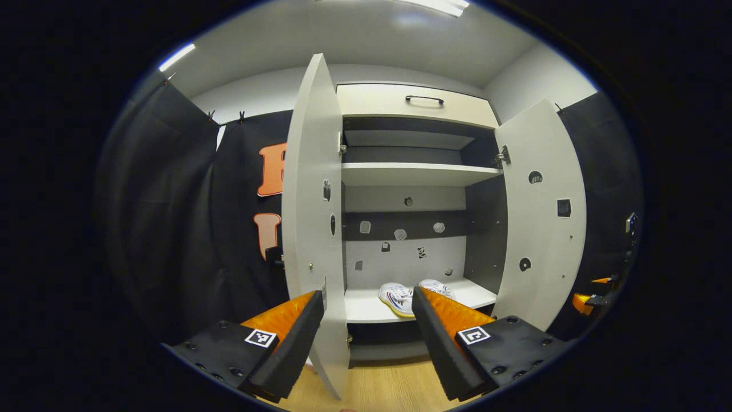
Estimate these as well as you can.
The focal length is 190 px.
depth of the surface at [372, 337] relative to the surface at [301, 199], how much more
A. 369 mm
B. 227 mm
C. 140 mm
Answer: A.
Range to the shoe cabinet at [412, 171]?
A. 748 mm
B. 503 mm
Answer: B.
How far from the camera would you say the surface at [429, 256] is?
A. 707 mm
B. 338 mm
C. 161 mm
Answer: A.
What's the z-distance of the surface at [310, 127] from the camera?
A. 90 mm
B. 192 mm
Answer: B.
